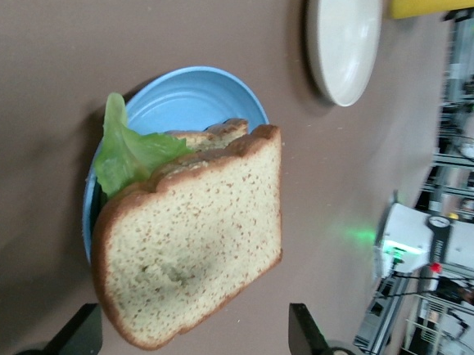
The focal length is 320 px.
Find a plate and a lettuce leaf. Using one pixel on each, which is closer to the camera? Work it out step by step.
Plate: pixel (192, 98), depth: about 24.5 cm
Lettuce leaf: pixel (128, 157), depth: about 16.7 cm
Depths: 16.7 < 24.5
Closer: lettuce leaf
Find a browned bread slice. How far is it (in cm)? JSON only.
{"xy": [187, 235], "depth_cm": 18.6}
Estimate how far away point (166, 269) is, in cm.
17.9
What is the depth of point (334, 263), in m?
0.598
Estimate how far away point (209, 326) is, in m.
0.330
